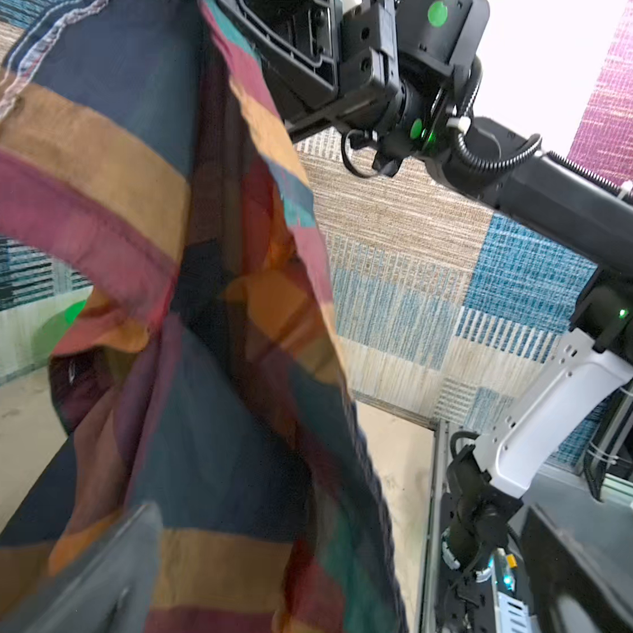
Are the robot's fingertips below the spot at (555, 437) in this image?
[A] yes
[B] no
A
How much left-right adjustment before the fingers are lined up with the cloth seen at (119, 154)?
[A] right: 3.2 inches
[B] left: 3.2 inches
B
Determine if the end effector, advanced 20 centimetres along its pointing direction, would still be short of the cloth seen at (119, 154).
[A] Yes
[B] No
B
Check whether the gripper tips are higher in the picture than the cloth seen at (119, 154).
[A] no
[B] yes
A
